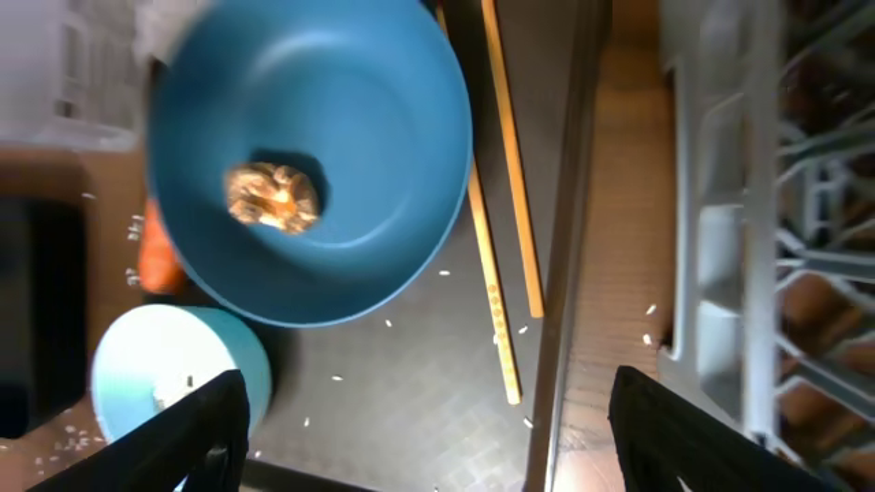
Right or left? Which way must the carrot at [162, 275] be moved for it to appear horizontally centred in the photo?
right

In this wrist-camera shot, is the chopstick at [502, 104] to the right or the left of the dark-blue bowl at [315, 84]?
right

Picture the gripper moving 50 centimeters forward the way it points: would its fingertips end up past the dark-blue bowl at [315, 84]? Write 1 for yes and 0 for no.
1

